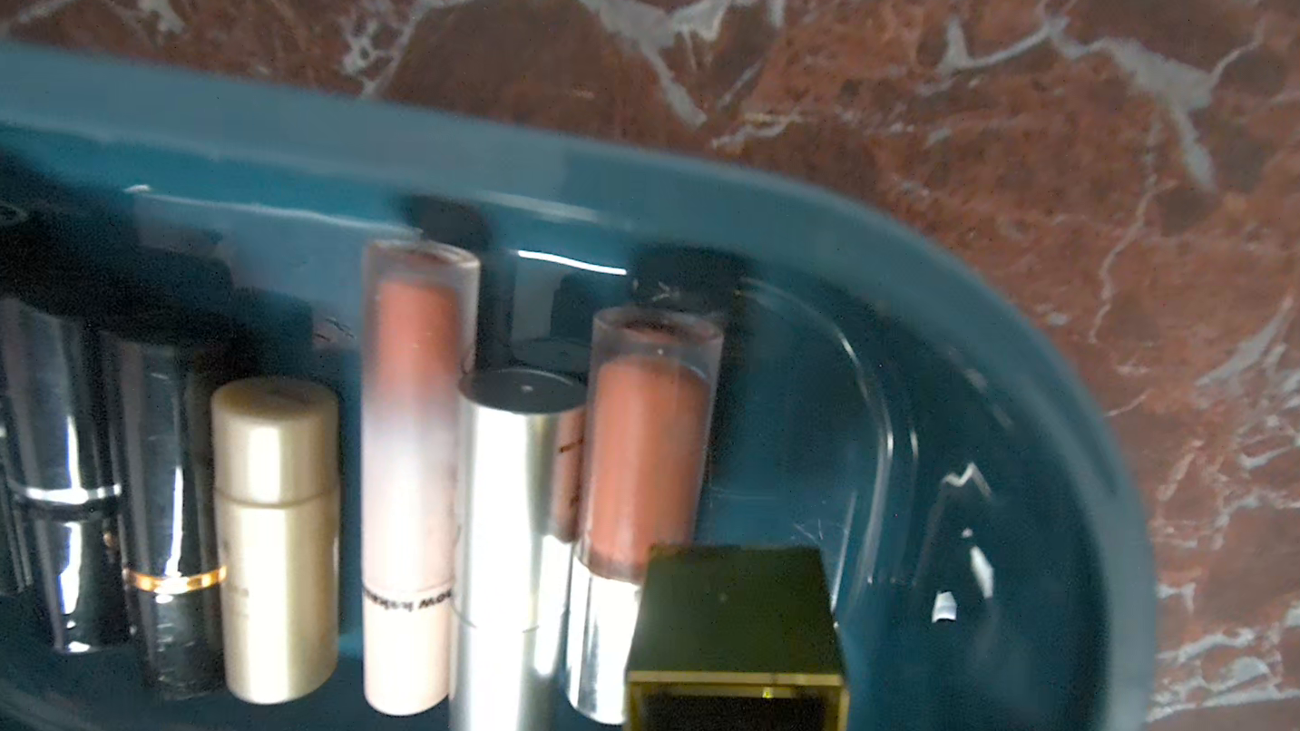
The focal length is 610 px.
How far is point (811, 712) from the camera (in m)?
0.064
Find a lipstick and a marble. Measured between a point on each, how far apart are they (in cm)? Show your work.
Lipstick: pixel (422, 277), depth ≈ 10.4 cm
Marble: pixel (1245, 112), depth ≈ 10.1 cm
Difference across the image ≈ 14.0 cm
Depth difference = 10.4 - 10.1 = 0.3 cm
Distance = sqrt(difference across the image^2 + depth difference^2) = sqrt(14.0^2 + 0.3^2) = 14.0 cm
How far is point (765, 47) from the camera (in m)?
0.103
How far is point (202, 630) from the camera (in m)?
0.129
